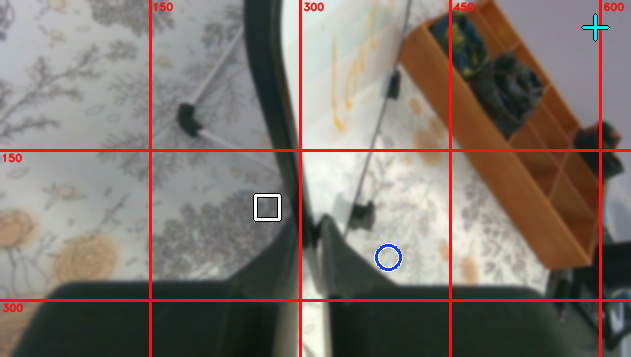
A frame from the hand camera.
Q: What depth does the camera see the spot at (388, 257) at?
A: around 11.3in
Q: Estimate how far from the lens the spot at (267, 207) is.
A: around 9.6in
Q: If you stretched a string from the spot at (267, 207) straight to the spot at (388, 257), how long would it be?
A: around 4.7in
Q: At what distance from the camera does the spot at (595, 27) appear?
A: around 21.8in
